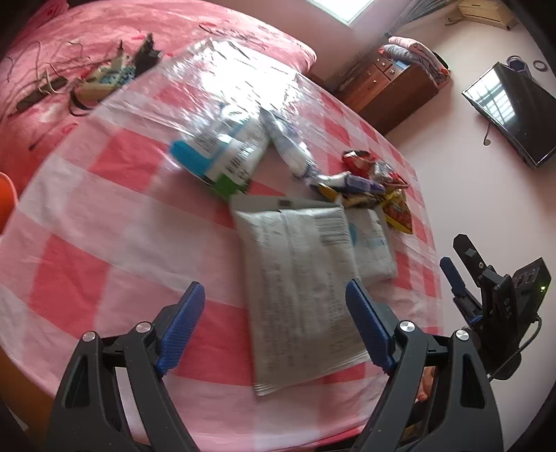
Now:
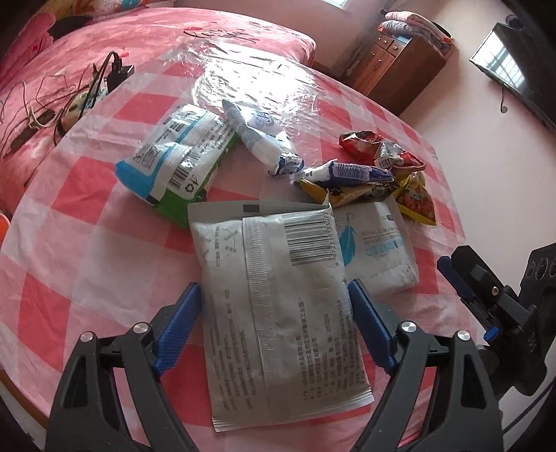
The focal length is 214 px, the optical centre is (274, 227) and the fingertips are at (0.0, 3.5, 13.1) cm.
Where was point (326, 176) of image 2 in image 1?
[342, 184]
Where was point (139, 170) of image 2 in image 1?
[199, 153]
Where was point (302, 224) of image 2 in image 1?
[326, 217]
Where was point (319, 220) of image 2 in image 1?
[337, 215]
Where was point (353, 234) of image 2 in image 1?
[355, 229]
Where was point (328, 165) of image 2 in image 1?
[344, 176]
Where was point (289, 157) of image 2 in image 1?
[312, 165]
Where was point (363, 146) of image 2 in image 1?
[360, 163]
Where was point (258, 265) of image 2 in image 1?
[299, 245]
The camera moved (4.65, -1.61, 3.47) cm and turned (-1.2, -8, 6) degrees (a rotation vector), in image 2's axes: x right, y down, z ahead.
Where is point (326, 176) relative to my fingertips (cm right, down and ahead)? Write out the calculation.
Same point in image 1: (342, 184)
Lens distortion: small
With the camera's turn undone = (342, 184) rotated by (1.2, 8, -6) degrees = (371, 168)
Parallax in x = 371 - 326 = 45 px
Pixels from centre = 371 - 274 = 97 px
Depth = (focal length * move right - pixels from centre * move ahead) / parallax = (214 * 4.65 - 97 * 3.47) / 45 = (995.1 - 336.59) / 45 = 658.51 / 45 = 14.6 cm
Right of the camera ~ 3.7 cm
Down from the camera ~ -3.6 cm
From the fingertips = (right, down, depth) - fingertips = (3.7, -3.6, 14.6) - (0.0, 3.5, 13.1) = (3.7, -7.1, 1.5) cm
Would the fingertips close on that exact spot? no
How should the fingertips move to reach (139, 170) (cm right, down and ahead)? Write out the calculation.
Same point in image 1: (199, 153)
Lens distortion: too large to triangulate
Depth ~ 11.5 cm
Right of the camera ~ -8.8 cm
Down from the camera ~ -3.7 cm
From the fingertips = (right, down, depth) - fingertips = (-8.8, -3.7, 11.5) - (0.0, 3.5, 13.1) = (-8.8, -7.2, -1.6) cm
Would the fingertips close on that exact spot? no
